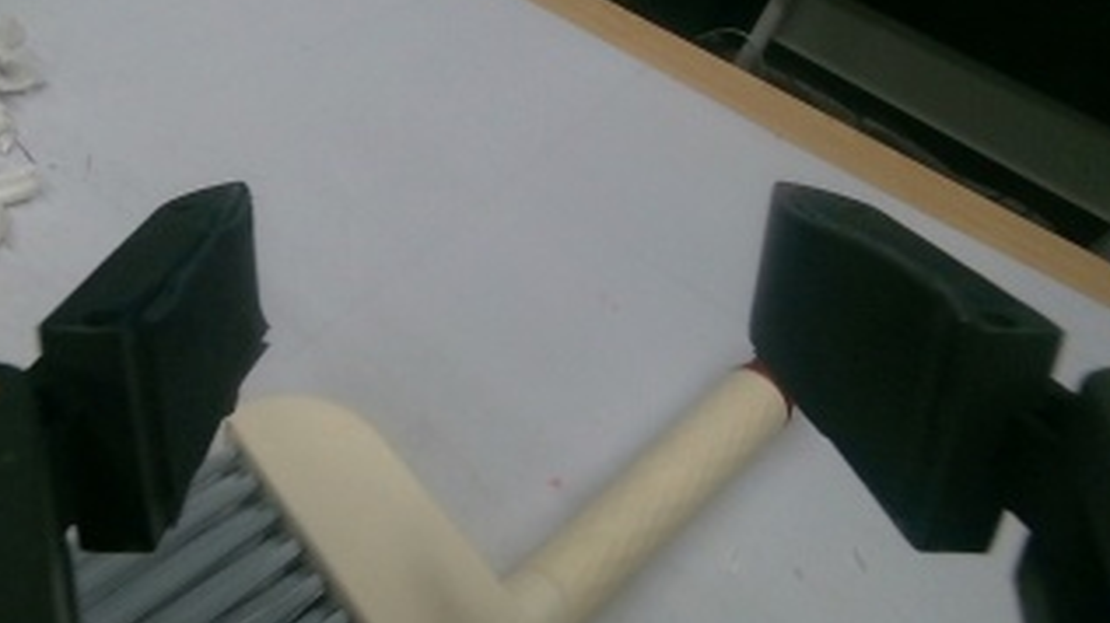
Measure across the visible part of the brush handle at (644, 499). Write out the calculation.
Real size ≈ 2.0 cm
Endpoints: (623, 476), (673, 530)
Apparent size = √((673 - 623)² + (530 - 476)²) = 74 px
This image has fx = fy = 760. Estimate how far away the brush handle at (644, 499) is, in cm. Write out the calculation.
Distance = focal length × real size / apparent size = 760 × 2.0 / 74 = 20.5 cm
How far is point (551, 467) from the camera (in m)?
0.224
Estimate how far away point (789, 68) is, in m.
1.618
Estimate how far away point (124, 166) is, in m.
0.274
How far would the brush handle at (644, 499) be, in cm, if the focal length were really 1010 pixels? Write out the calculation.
Distance = focal length × real size / apparent size = 1010 × 2.0 / 74 = 27.3 cm
